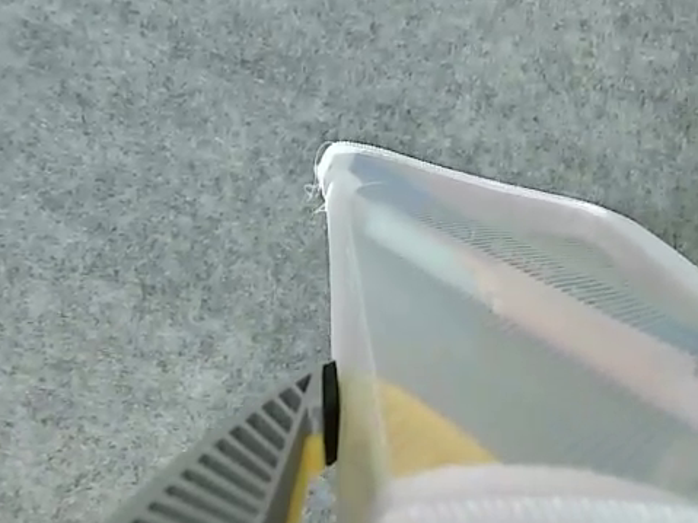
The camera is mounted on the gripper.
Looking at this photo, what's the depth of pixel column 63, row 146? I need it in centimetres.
25.1
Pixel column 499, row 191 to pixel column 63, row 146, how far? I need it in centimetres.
16.6
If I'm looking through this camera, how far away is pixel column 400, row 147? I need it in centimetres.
26.0
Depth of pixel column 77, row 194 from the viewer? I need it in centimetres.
25.3
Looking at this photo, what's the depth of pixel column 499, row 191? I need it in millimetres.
259
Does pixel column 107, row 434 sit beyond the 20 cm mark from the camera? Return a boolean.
true
